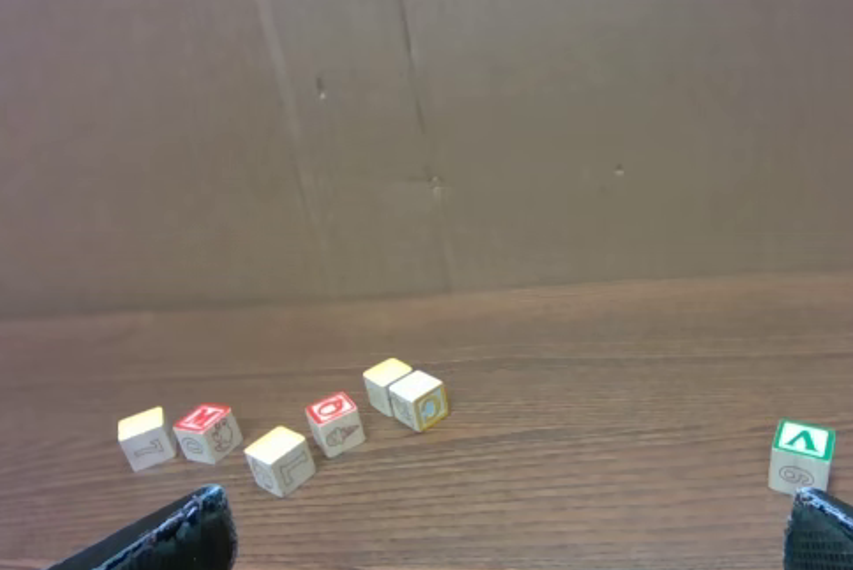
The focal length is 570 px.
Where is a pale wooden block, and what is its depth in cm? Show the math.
Position in the image: (145, 436)
Endpoints: (137, 415), (154, 464)
Apparent size = √((154 − 137)² + (464 − 415)²) = 52 px
Physical size ≈ 3.8 cm
Distance from the camera = focal length × physical size / apparent size = 570 × 3.8 / 52 = 41.7 cm
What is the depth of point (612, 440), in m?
0.390
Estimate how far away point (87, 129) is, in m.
0.640
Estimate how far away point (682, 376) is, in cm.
44.8
